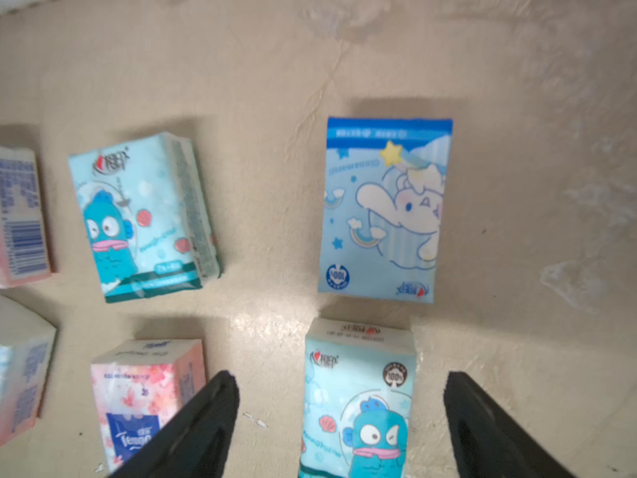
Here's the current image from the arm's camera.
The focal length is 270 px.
Q1. lateral offset of the light blue packet at (383, 206) from the gripper fingers? Use mm.
A1. right: 17

Q2. lateral offset of the teal cartoon packet at (358, 397) from the gripper fingers? Use mm.
A2. right: 7

Q3. Ignoring left-right and up-down, how far ahead of the fingers along the approach axis is the teal cartoon packet at (358, 397)? Use mm. Digits only.
A3. 18

Q4. What's the depth to the light blue packet at (383, 206)? Use mm. Digits only.
A4. 114

